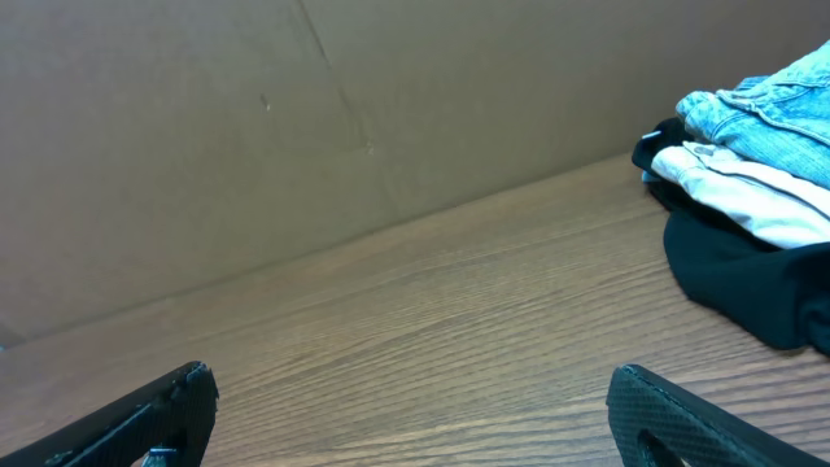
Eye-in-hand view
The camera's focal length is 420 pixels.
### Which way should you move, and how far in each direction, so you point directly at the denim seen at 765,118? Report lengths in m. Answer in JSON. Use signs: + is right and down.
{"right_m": 0.302, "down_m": -0.011}

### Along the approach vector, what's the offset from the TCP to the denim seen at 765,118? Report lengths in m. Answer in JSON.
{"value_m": 0.296}

